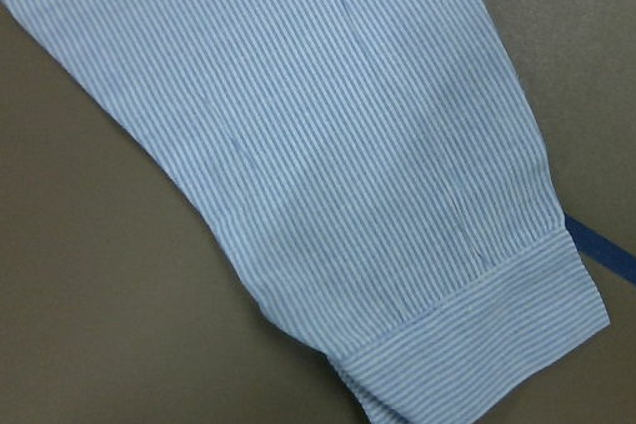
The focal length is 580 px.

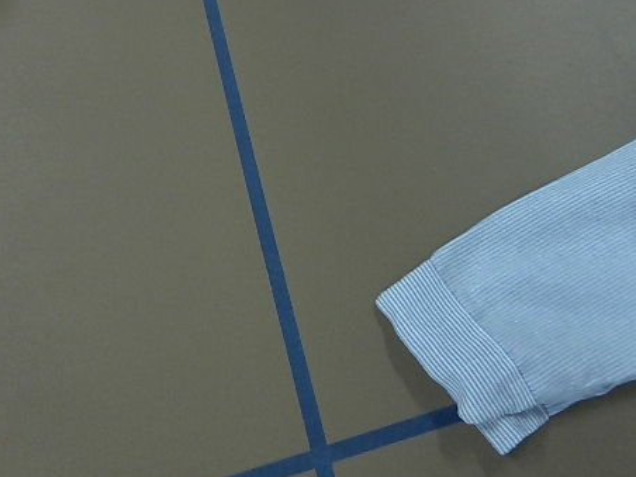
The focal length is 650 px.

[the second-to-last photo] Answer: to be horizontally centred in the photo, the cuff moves left.
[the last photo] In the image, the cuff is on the right.
